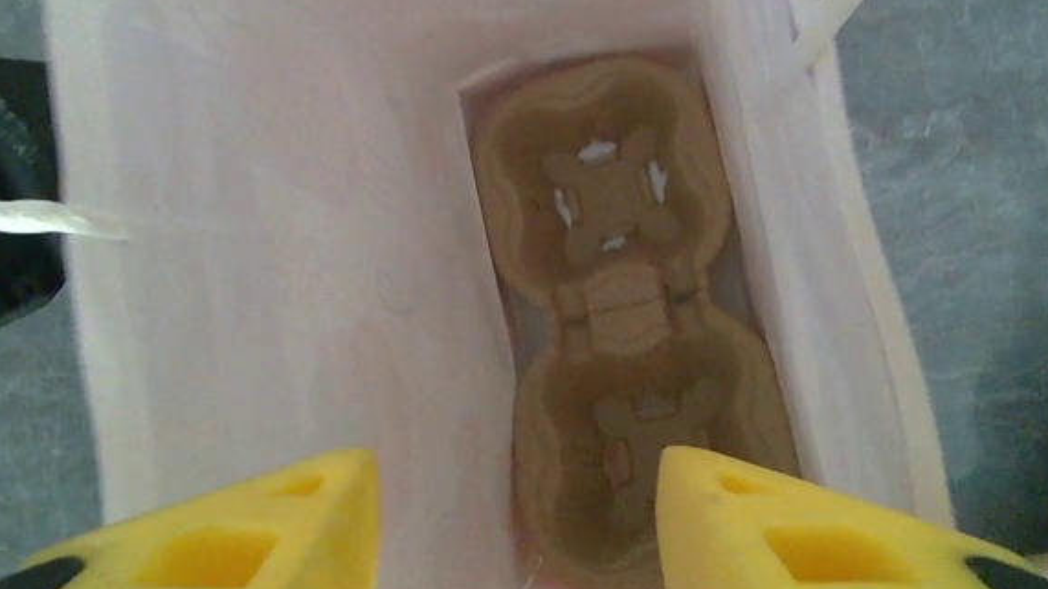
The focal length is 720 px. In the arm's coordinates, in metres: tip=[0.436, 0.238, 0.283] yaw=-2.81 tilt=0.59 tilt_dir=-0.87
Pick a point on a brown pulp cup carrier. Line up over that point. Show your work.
Brown pulp cup carrier: at (621, 327)
Going straight down, the gripper lands at: (639, 338)
Offset right in the picture ≈ -0.008 m
Offset up in the picture ≈ 0.005 m
Picture right, in the arm's axes = (cos(yaw), sin(yaw)) = (cos(-2.81), sin(-2.81)) = (-0.946, -0.326)
Picture up, in the arm's axes = (-sin(yaw), cos(yaw)) = (0.326, -0.946)
Move = offset right × picture right + offset up × picture up = -0.008 × (-0.946, -0.326) + 0.005 × (0.326, -0.946) = (0.009, -0.002) m
New position = tip + move = (0.436, 0.238) + (0.009, -0.002) = (0.445, 0.236) m
Distance to move = √(0.009² + (-0.002)²) = 0.009 m
Lined up to begin with (within 0.02 m)? 0.009 < 0.02, so yes
